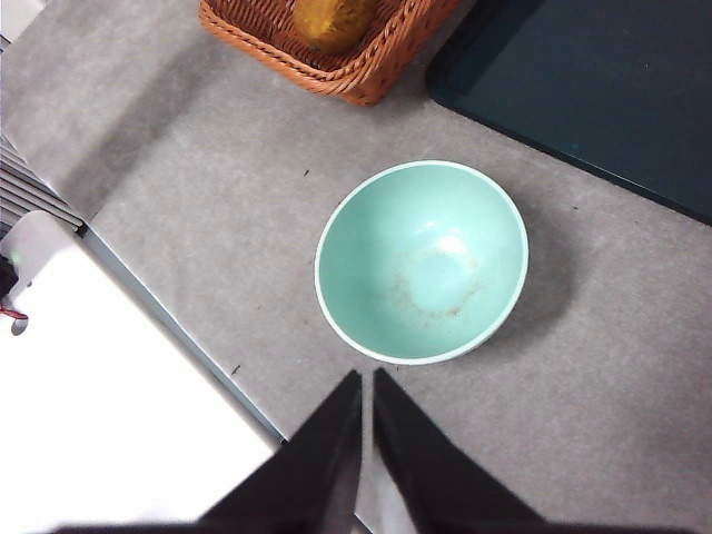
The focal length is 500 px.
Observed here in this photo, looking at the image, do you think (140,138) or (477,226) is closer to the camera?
(477,226)

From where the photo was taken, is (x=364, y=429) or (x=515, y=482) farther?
(x=364, y=429)

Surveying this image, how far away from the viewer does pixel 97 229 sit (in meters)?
0.453

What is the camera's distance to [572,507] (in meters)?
0.258

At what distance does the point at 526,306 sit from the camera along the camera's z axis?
0.302m

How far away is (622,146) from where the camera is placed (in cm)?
31.1

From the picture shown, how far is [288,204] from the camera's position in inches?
15.34

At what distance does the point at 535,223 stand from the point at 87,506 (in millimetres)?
364

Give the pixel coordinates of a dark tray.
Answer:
(600, 89)

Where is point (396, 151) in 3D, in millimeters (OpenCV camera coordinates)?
(24, -85, 372)

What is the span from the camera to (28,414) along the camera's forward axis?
40.3 centimetres

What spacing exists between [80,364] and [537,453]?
347 mm

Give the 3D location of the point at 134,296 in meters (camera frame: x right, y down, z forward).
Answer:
(-0.190, 0.025, 0.414)

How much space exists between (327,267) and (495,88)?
0.181 metres

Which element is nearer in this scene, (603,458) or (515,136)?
(603,458)

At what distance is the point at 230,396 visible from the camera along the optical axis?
35.0 centimetres

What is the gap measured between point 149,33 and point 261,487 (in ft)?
1.883

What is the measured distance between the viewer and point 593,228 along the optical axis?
303 mm
